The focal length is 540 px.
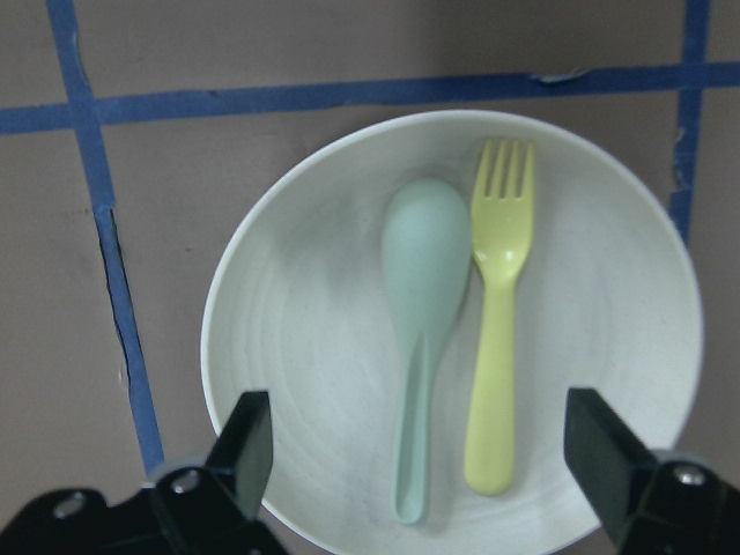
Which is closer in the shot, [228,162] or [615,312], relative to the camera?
[228,162]

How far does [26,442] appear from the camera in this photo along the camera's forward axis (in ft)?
0.808

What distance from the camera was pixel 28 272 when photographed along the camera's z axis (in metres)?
0.224

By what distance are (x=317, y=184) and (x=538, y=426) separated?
153 millimetres

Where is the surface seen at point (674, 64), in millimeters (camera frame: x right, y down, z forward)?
(115, -82, 210)

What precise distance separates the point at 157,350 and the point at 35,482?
93 mm

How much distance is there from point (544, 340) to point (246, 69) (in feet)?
0.555

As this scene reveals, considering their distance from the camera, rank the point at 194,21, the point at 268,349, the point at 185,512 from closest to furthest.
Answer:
the point at 185,512 → the point at 194,21 → the point at 268,349

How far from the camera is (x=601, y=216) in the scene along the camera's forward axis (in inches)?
8.61

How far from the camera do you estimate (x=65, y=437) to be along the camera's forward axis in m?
0.247

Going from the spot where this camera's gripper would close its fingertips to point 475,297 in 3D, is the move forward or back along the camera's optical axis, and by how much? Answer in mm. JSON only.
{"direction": "forward", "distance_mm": 74}

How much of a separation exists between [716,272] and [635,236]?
57 mm

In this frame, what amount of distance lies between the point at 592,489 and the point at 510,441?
4.46 inches

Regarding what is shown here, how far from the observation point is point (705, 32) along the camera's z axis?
20.7cm

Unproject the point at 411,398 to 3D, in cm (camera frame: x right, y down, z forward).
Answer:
(1.4, 5.4, 23.6)

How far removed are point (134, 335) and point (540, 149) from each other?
18.5cm

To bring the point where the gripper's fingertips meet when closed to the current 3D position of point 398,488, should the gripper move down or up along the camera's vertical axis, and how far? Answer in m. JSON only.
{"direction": "down", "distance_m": 0.057}

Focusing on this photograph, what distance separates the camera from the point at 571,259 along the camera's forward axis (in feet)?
0.766

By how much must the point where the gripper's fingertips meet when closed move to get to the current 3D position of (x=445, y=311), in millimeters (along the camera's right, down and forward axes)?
(15, -24, 59)

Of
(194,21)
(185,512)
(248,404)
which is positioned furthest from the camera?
(194,21)

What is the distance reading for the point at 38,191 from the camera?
21.4cm

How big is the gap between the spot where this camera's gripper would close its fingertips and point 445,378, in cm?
9.2

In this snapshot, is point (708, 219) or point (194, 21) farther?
point (708, 219)

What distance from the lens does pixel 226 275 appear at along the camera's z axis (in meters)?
0.203

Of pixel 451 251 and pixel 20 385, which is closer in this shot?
pixel 451 251

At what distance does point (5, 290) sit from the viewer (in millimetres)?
225

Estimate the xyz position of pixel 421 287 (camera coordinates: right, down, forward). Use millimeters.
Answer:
(16, 5, 210)
